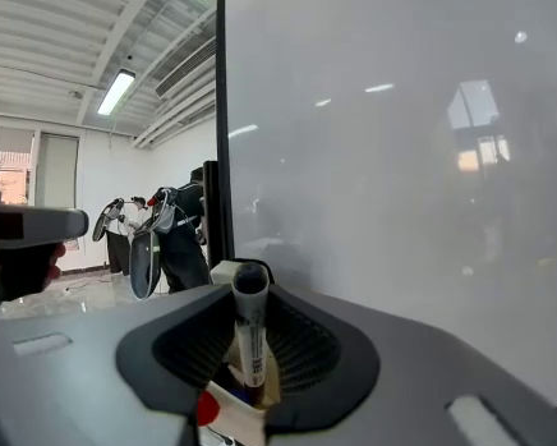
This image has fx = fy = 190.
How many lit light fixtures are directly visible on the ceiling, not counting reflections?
There is one lit light fixture on the ceiling.
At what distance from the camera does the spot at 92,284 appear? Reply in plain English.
Measured from the camera, the spot at 92,284 is 251 cm away.
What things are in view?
marker, gripper fingers, glossy grey panel, people, window, ceiling light
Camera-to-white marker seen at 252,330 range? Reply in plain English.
The range from the camera to the white marker seen at 252,330 is 11 cm.
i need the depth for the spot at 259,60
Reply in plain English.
Seen from the camera, the spot at 259,60 lies at a depth of 19 cm.
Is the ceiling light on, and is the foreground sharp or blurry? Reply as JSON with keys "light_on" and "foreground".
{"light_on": true, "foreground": "blurry"}
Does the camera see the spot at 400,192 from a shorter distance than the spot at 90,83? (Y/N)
Y.
